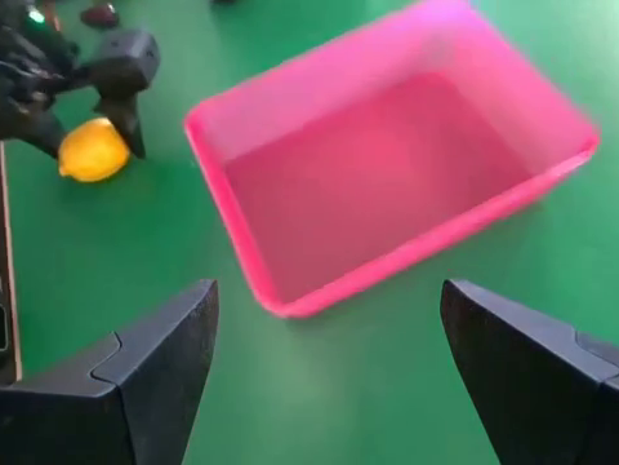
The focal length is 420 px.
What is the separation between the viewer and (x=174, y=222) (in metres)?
0.373

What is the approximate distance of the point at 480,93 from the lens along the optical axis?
1.251 ft

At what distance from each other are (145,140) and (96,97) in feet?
0.301

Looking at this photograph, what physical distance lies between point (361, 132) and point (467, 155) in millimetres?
95

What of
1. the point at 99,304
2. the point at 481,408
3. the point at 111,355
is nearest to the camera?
the point at 111,355

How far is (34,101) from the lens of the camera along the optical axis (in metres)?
0.325

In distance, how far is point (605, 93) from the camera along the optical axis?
1.231 ft

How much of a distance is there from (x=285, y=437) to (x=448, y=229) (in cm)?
18.6

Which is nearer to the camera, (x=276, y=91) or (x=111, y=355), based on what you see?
(x=111, y=355)

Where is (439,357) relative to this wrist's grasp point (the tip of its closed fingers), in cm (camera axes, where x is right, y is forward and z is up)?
(8.5, 19.4, -7.1)

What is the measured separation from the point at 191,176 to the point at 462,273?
9.92 inches

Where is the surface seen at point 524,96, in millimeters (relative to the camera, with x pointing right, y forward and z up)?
(174, 341, 110)

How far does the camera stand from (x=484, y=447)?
0.279 meters

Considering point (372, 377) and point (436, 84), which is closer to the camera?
point (372, 377)

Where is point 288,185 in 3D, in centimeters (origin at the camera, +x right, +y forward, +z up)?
(-1.9, 37.4, 4.2)

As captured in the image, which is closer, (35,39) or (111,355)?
(111,355)

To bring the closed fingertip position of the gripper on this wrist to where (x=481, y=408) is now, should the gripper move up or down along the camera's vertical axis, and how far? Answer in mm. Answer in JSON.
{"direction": "down", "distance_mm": 20}

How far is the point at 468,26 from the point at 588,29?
150 mm

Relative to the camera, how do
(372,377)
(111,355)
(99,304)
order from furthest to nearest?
(99,304)
(372,377)
(111,355)

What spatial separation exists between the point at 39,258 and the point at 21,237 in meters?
0.035

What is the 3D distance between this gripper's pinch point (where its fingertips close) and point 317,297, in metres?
0.165

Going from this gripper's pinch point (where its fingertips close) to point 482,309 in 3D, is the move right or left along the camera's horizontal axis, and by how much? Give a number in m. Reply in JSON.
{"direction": "right", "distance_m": 0.028}

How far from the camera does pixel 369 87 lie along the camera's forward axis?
39.5 cm

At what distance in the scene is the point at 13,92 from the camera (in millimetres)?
310

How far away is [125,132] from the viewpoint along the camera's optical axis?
1.179ft

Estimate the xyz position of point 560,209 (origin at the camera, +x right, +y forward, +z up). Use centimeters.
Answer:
(20.1, 33.7, 1.8)

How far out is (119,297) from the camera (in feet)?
1.151
